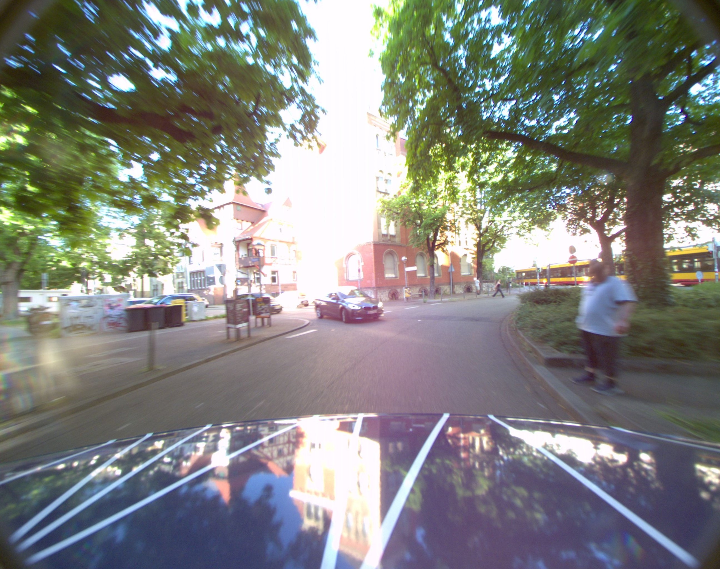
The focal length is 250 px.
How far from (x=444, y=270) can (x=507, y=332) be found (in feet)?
67.9

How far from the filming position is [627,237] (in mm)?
6523

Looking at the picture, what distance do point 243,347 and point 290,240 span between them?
33708 mm

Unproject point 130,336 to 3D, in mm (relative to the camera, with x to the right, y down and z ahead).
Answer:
(-9341, 1986, 10206)

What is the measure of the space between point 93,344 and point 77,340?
218 centimetres

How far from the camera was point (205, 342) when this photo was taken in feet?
27.8

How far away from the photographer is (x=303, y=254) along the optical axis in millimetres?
26627

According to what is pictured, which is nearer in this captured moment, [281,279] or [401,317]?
[401,317]

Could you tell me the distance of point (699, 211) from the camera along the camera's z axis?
32.0 ft

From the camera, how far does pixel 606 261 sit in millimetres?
13075

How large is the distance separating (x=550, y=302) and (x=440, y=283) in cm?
1842

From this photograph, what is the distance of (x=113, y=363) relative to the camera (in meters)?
6.24

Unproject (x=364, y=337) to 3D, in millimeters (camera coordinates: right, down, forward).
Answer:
(97, 1608, 8058)

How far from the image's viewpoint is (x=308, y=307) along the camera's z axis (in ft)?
72.7

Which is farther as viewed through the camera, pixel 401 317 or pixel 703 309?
pixel 401 317

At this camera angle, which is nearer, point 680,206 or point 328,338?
point 328,338

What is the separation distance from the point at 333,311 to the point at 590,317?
9417 millimetres

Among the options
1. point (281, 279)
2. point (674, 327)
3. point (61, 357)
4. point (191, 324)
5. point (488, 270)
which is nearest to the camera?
point (674, 327)

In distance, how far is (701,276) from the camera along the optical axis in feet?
65.7

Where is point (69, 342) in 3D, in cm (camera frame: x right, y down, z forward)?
(-1105, 208, 957)

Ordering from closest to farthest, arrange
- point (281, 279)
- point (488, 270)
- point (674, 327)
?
1. point (674, 327)
2. point (488, 270)
3. point (281, 279)

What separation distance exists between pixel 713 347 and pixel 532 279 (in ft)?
164

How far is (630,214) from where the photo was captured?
6.45 m
